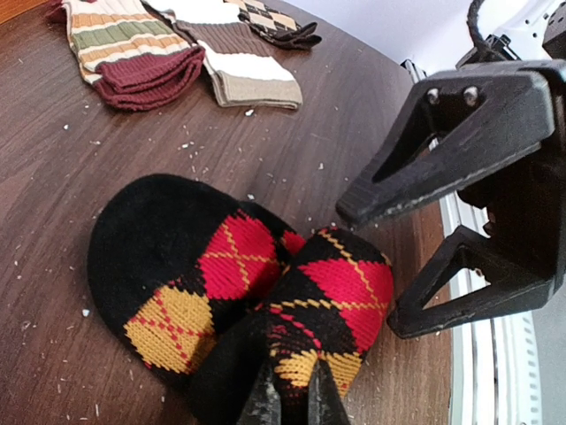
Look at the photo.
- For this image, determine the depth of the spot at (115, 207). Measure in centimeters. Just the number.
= 9.1
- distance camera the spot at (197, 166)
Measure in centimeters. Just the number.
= 15.8
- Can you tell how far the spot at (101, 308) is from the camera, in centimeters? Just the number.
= 8.8
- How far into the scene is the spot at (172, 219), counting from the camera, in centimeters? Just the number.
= 10.3
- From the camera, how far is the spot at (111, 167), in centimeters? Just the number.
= 13.4
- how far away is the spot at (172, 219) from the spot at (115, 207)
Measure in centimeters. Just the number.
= 2.2
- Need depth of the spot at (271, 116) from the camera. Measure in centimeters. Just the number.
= 21.0
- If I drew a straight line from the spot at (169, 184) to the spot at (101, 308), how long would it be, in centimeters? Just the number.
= 5.2
